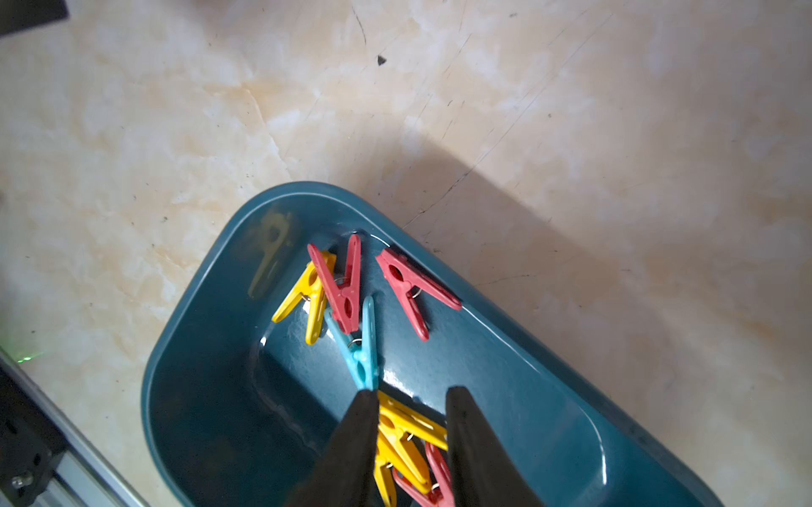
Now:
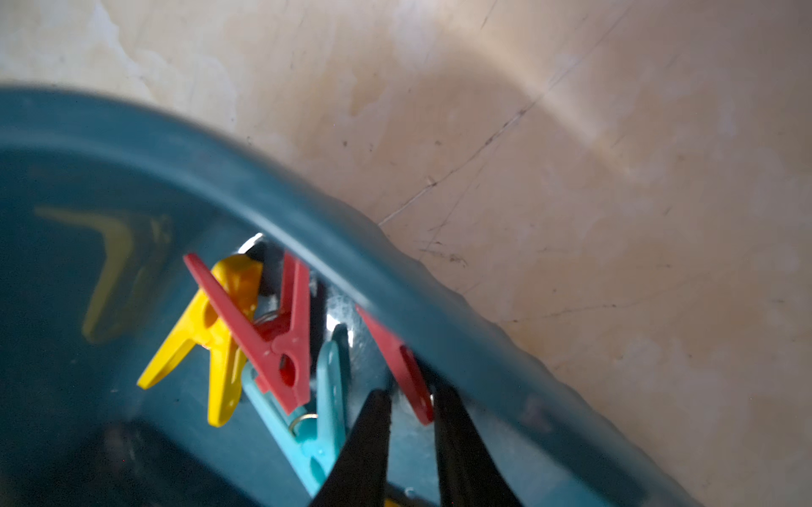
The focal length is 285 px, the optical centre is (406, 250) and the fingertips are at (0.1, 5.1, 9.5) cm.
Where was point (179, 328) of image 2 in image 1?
[296, 286]
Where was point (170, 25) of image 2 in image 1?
[301, 145]
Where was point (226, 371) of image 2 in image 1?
[316, 312]
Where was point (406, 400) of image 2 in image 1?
[412, 327]
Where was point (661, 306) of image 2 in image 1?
[556, 275]
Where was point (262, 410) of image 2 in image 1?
[333, 333]
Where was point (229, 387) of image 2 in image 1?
[316, 322]
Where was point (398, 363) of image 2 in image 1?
[407, 306]
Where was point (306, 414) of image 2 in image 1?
[355, 338]
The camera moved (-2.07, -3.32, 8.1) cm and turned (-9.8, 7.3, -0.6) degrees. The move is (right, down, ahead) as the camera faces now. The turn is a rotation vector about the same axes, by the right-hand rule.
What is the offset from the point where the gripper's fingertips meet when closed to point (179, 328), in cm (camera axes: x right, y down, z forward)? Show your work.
Same point in image 1: (296, 286)
Lens distortion: small
Without the rotation = (296, 286) rotated by (9.8, -7.3, 0.6) degrees = (253, 236)
Shift in y = 236 − 328 = -92 px
Pixels from centre = 236 − 250 = -14 px
Depth = (focal length × move down − pixels from centre × move ahead) / shift = (285 × (-3.32) − (-14) × 8.1) / (-92) = (-946.2 − (-113.4)) / (-92) = -832.8 / (-92) = 9.1 cm
Right of the camera ≈ -7.2 cm
Down from the camera ≈ 2.3 cm
From the fingertips = (right, down, depth) − fingertips = (-7.2, 2.3, 9.1) − (0.1, 5.1, 9.5) = (-7.3, -2.8, -0.4) cm
Between the fingers? no
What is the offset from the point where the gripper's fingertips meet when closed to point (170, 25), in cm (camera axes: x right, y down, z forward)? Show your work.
Same point in image 1: (301, 145)
Lens distortion: small
Without the rotation = (301, 145) rotated by (9.8, -7.3, 0.6) degrees = (247, 75)
Shift in x = 247 − 170 = 77 px
Pixels from centre = 247 − 406 = -159 px
Depth = (focal length × move right − pixels from centre × move ahead) / shift = (285 × (-2.07) − (-159) × 8.1) / 77 = (-589.95 − (-1287.9)) / 77 = 697.95 / 77 = 9.1 cm
Right of the camera ≈ -7.6 cm
Down from the camera ≈ -6.7 cm
From the fingertips = (right, down, depth) − fingertips = (-7.6, -6.7, 9.1) − (0.1, 5.1, 9.5) = (-7.7, -11.8, -0.4) cm
Between the fingers? no
